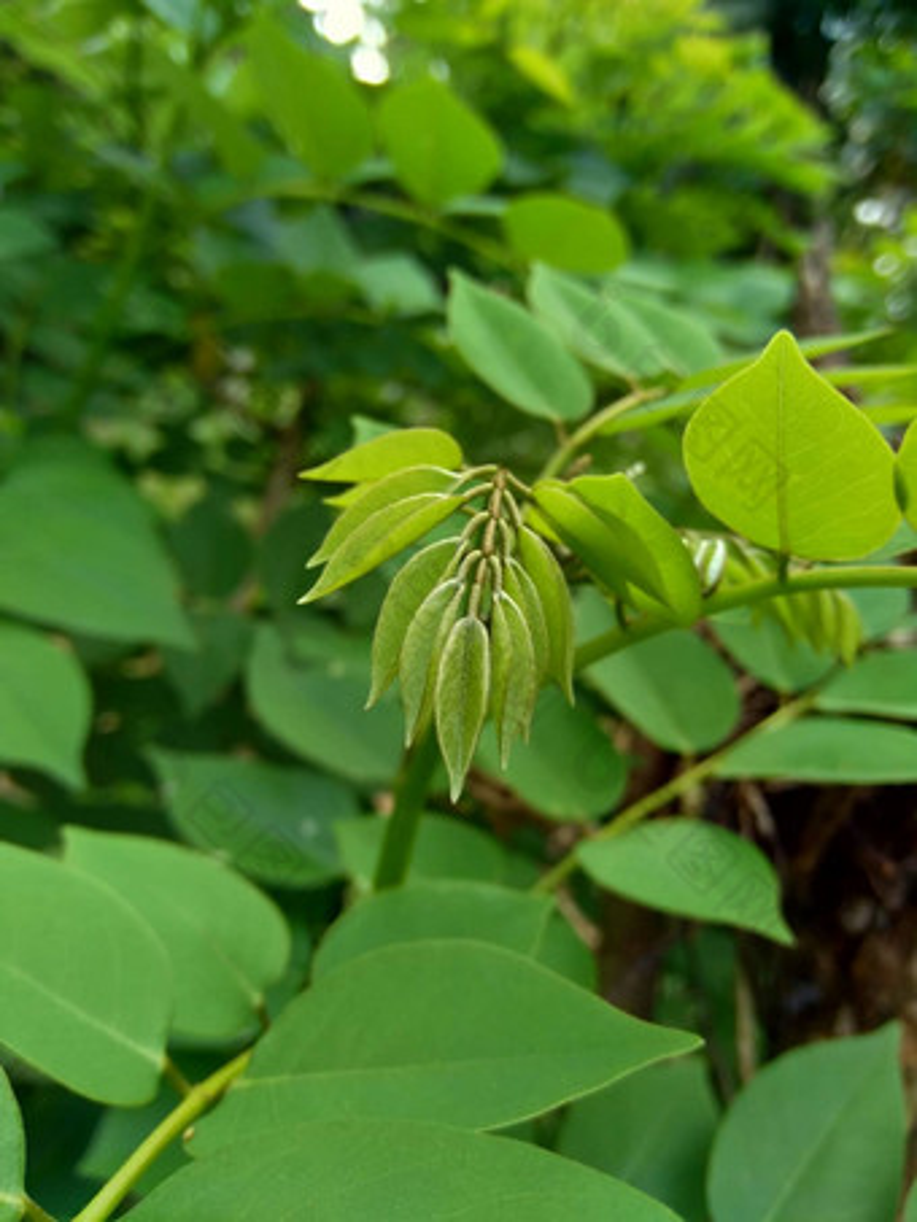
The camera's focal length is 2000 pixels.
### Work out how far point x=516, y=656 is from the camera's viewpoint. [inches] A rough figure will do. Spell it out.
Nine inches

### Quick one: the green leaf at pixel x=395, y=1180 or the plant stem at pixel x=675, y=789, which is farther out from the camera?
The plant stem

### depth check: point x=376, y=1023 vs point x=230, y=942, which is farther
Point x=230, y=942

